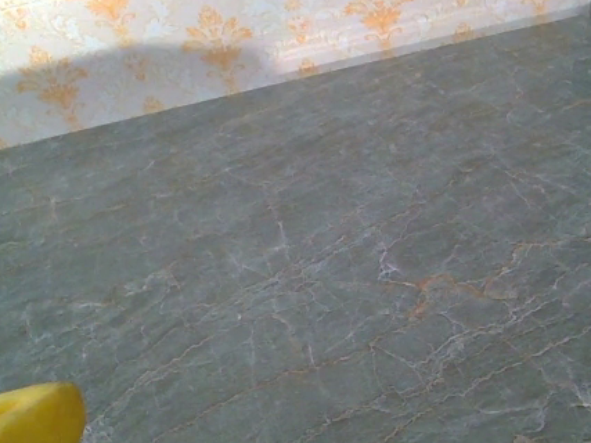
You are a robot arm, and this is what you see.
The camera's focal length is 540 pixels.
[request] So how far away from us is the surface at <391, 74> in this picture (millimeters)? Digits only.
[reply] 425
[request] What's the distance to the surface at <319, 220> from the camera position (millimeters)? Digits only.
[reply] 298
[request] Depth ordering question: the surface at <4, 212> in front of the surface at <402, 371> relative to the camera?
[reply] no
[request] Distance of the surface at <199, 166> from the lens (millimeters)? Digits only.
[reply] 377
